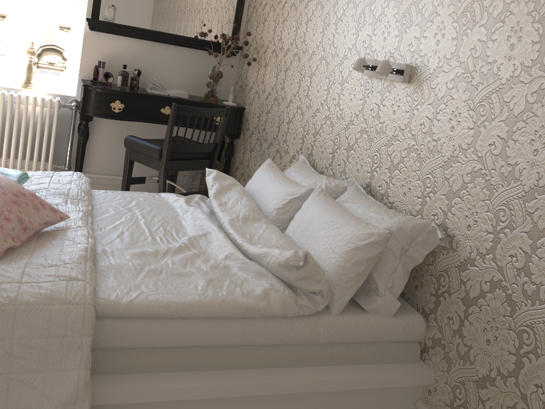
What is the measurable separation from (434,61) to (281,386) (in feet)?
4.02

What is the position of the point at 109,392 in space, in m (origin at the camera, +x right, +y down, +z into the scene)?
(-0.43, 0.49, 1.53)

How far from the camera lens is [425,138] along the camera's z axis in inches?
80.1

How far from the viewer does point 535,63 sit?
1.58 m

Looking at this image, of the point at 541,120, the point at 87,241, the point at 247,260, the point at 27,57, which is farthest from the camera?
the point at 27,57

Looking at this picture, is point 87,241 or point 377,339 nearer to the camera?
point 87,241

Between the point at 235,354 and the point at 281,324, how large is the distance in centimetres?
16

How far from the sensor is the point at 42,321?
4.72 ft

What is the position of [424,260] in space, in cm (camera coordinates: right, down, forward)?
(54, 19, 201)

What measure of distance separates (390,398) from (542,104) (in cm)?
106

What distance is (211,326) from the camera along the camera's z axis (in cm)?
169

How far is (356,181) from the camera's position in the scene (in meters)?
2.37

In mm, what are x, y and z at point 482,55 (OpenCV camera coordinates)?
(680, -481, 1780)

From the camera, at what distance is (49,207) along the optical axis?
186 cm

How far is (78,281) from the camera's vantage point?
5.04 ft

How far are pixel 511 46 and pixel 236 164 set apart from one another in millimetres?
2590

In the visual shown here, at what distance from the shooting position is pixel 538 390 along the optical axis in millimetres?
1543

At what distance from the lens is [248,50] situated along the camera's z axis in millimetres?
4015

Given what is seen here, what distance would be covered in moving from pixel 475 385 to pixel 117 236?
4.16ft

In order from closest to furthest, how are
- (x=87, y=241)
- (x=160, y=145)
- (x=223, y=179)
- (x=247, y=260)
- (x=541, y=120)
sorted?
(x=541, y=120) < (x=87, y=241) < (x=247, y=260) < (x=223, y=179) < (x=160, y=145)

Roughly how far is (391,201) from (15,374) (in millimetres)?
1416

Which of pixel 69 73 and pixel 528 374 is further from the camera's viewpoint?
pixel 69 73
